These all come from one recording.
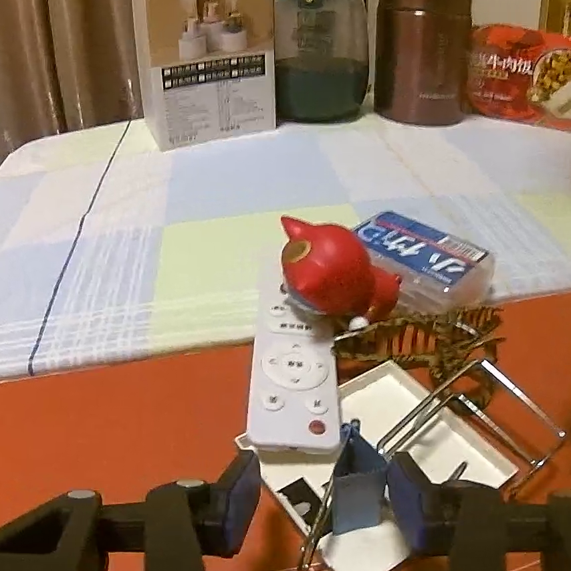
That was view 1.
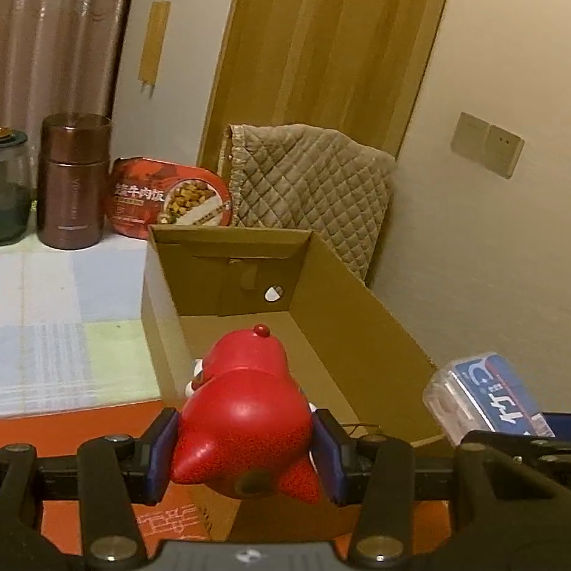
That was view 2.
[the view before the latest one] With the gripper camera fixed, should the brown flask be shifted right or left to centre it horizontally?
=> left
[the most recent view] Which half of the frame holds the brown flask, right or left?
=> left
